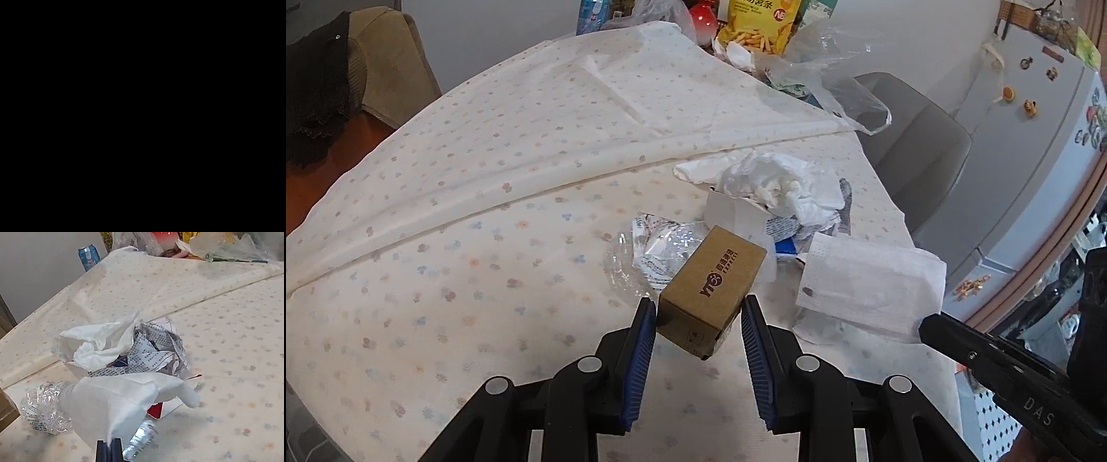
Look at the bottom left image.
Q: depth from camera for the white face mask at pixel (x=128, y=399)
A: Around 0.130 m.
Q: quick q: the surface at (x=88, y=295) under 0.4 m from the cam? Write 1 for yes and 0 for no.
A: 0
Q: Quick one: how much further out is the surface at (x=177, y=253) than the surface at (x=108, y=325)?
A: Around 0.524 m.
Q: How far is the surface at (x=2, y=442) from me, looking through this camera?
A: Around 0.241 m.
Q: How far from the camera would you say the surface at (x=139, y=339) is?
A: Around 0.223 m.
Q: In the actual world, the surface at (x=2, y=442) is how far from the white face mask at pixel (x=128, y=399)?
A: Around 0.221 m.
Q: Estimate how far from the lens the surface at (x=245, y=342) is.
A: Around 0.286 m.
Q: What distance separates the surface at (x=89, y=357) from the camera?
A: Around 0.210 m.
